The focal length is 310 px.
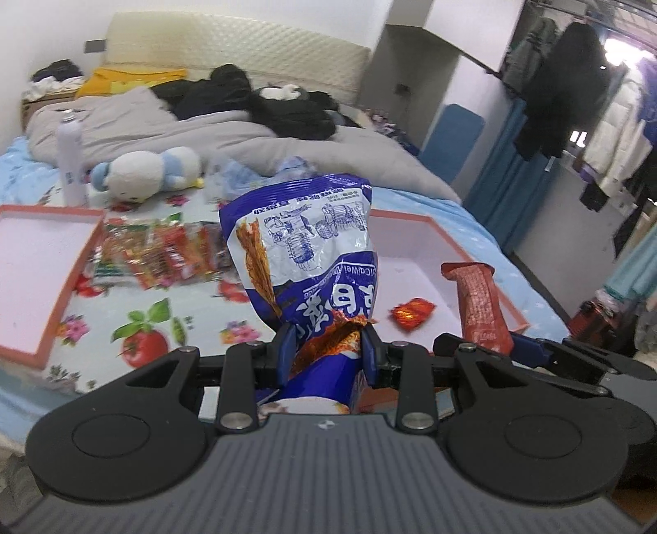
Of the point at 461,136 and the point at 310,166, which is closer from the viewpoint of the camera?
the point at 310,166

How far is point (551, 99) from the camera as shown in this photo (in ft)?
3.285

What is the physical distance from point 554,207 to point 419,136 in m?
1.197

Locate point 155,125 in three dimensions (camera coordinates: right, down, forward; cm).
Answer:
(-55.2, -42.2, 80.1)

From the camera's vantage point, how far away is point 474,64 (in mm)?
1630

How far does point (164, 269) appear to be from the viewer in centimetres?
46.2

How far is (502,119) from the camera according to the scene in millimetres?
2024

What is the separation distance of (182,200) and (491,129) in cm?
236.0

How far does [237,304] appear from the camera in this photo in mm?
462

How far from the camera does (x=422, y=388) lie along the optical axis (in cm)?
7.4

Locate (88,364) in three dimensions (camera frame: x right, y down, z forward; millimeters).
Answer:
(-308, 138, 287)

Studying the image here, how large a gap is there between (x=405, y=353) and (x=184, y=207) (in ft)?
2.111

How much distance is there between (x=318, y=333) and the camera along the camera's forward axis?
0.464ft

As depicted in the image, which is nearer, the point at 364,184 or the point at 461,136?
the point at 364,184

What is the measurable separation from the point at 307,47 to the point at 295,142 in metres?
1.304

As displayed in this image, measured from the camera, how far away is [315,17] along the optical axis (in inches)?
63.56

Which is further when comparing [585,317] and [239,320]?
[585,317]
